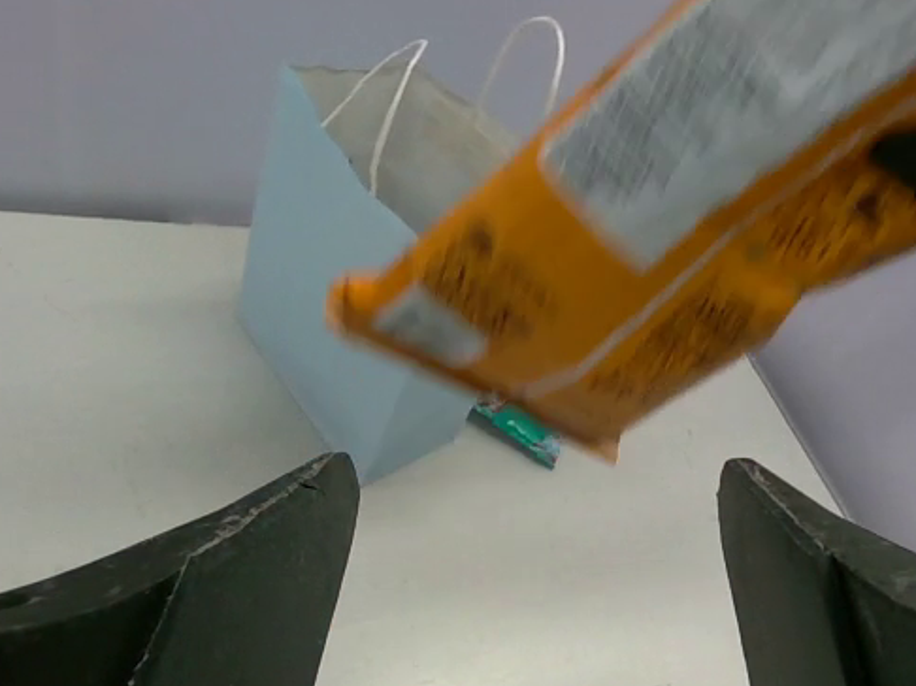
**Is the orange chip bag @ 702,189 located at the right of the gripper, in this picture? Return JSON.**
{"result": true}

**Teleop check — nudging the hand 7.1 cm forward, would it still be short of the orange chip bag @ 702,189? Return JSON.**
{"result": true}

